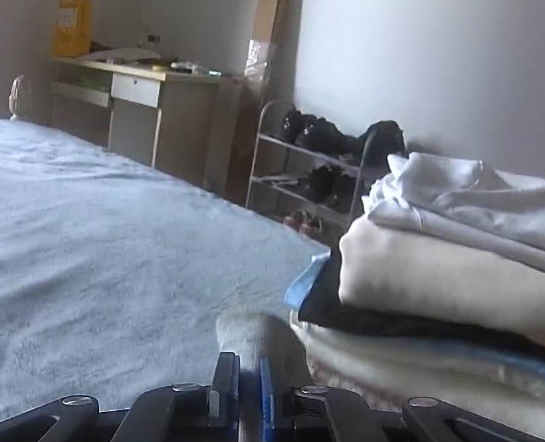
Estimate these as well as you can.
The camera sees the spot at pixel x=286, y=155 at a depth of 177 cm.
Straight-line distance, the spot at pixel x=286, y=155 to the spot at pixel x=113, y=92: 70 cm.
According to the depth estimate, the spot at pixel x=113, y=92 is 179 cm from the camera.
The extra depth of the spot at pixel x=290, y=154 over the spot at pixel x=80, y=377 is 134 cm.
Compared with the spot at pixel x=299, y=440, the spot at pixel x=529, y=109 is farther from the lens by 130 cm.
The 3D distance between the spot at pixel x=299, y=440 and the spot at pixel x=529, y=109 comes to 158 cm.
